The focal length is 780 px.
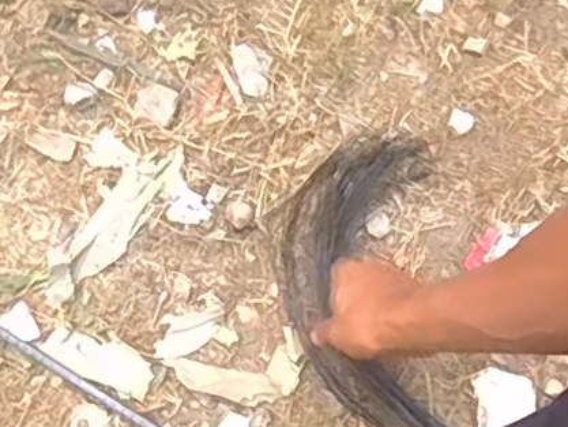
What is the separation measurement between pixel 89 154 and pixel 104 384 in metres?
0.255

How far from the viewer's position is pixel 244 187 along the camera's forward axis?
827 mm

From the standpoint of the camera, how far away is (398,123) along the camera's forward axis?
872 mm

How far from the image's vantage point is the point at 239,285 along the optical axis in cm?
78.1

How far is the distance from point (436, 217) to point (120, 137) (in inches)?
13.76

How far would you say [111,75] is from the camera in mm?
883

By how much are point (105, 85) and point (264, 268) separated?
284 millimetres

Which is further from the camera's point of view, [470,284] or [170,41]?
[170,41]

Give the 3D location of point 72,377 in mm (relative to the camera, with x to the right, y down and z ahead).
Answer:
(-196, 152, 717)

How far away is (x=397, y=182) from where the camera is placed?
836 mm

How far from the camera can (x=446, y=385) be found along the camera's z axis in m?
0.741

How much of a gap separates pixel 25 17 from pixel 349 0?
38.7cm

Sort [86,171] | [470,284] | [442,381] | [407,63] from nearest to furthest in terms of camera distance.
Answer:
[470,284]
[442,381]
[86,171]
[407,63]

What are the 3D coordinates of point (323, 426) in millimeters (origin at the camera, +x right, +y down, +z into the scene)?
(36, 197, 721)

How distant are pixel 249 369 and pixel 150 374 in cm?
9.5

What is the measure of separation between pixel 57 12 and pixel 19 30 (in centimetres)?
4.9

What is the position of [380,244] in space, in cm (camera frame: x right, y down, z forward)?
(10.0, 3.3, 81.0)

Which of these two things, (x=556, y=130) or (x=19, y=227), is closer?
(x=19, y=227)

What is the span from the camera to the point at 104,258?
0.784 meters

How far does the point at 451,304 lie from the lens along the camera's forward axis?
50.3 centimetres

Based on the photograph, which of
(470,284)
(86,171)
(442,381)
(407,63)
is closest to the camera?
(470,284)

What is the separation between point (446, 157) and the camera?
33.61 inches
